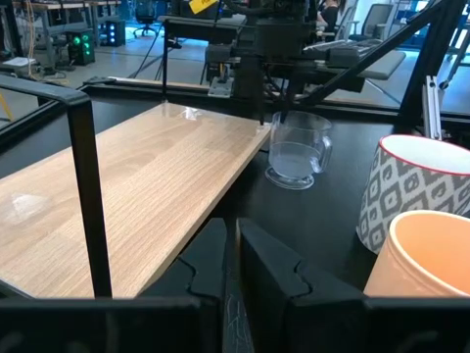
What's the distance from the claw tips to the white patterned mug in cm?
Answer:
22.0 centimetres
